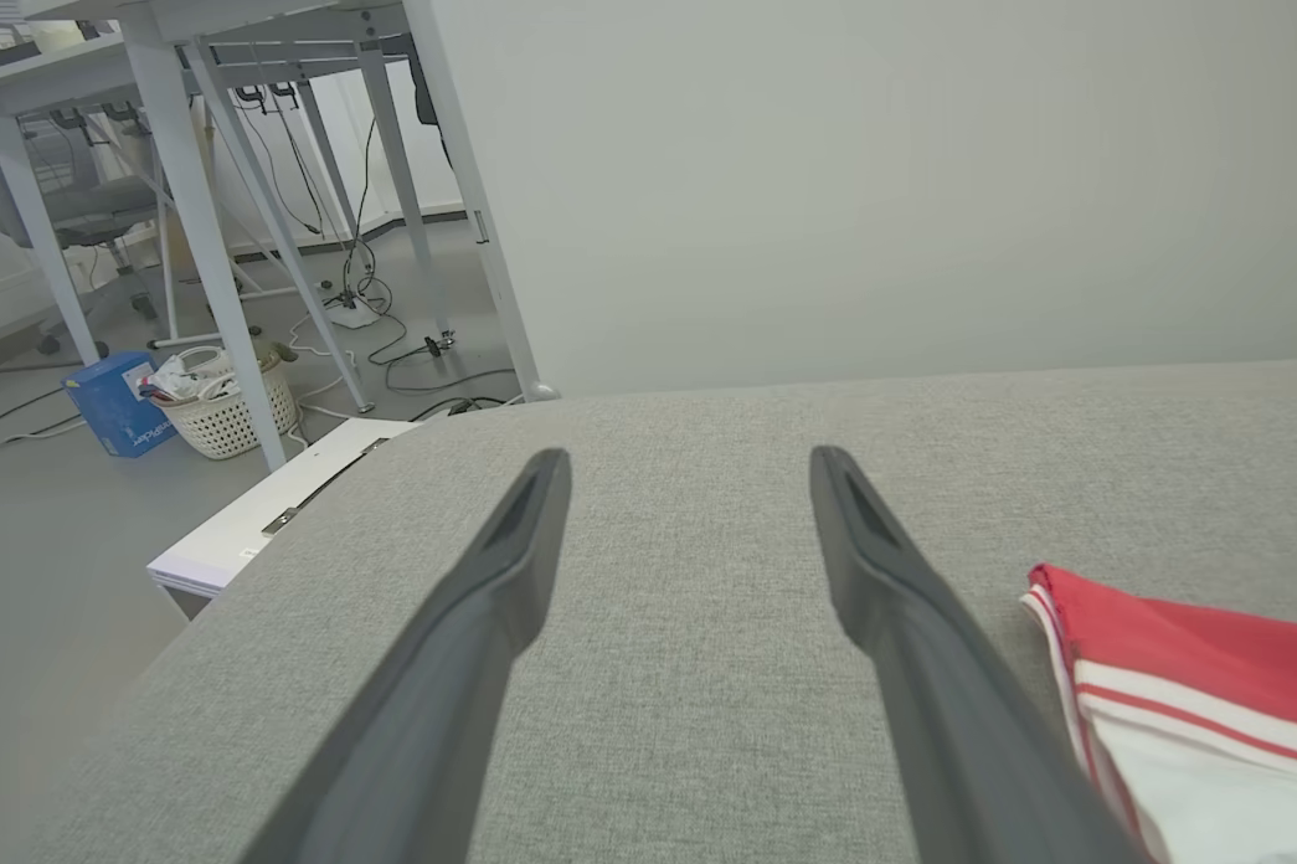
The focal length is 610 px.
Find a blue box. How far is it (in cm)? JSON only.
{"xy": [127, 423], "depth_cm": 142.4}
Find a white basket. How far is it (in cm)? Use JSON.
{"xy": [210, 420], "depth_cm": 128.1}
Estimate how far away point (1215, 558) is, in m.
0.236
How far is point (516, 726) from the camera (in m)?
0.230
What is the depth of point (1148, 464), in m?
0.289
